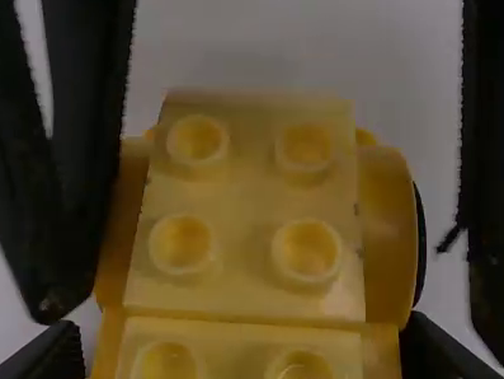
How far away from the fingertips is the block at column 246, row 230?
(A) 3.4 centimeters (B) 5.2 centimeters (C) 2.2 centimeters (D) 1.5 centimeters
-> A
